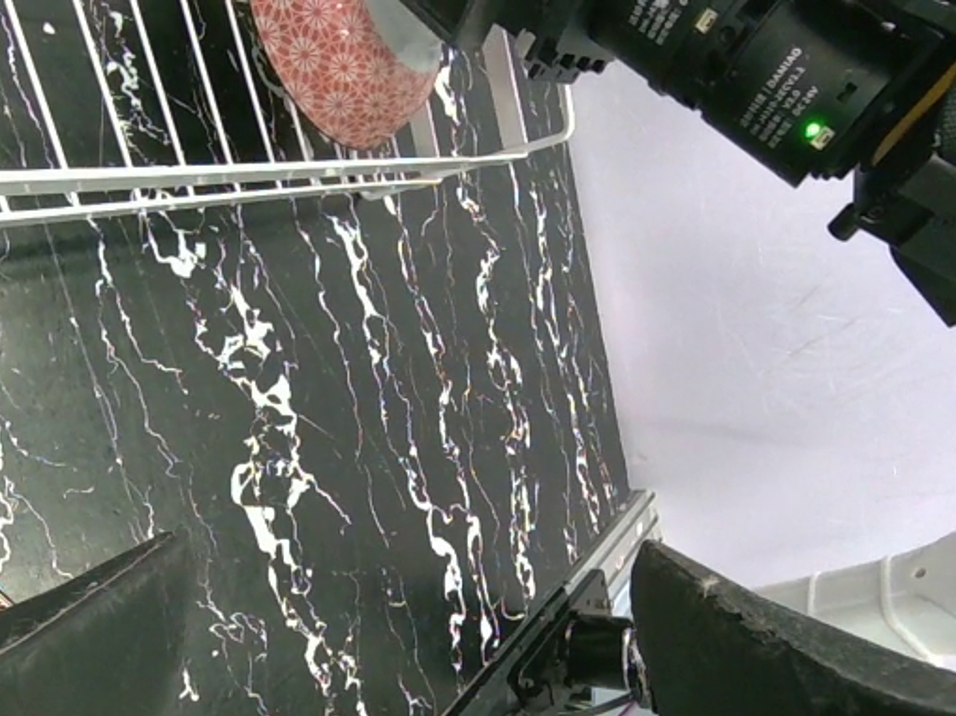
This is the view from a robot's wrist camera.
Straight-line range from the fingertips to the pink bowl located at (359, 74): 26.1 cm.
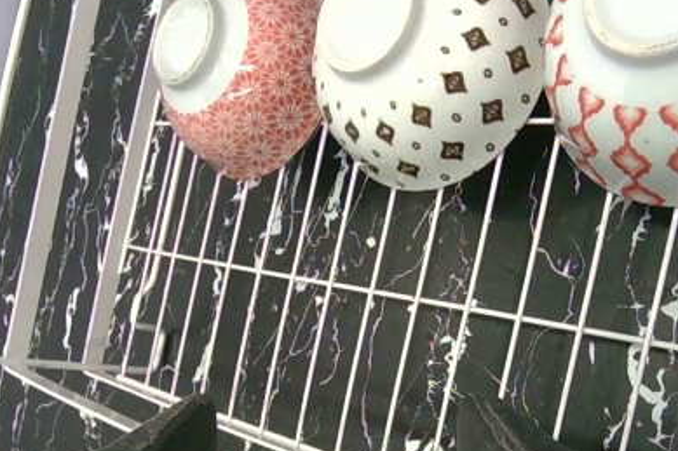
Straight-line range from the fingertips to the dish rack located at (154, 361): 37.8 cm.
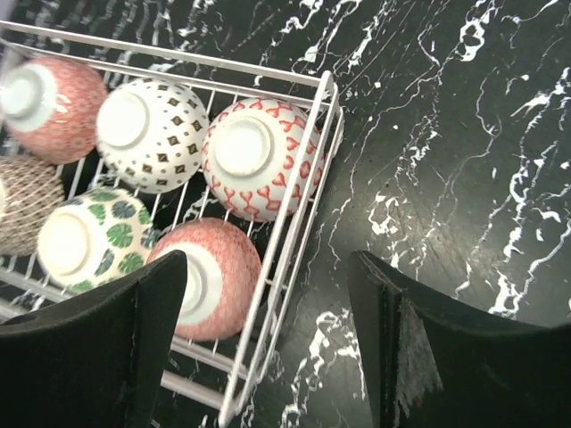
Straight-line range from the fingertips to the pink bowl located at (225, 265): 15.3 cm.
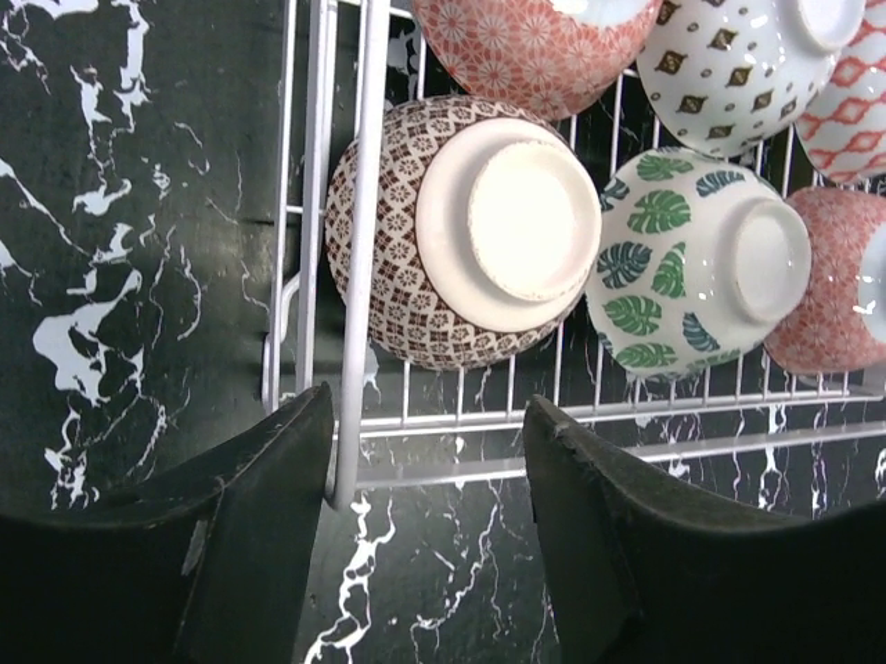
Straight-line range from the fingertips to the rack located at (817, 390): 39.2 cm.
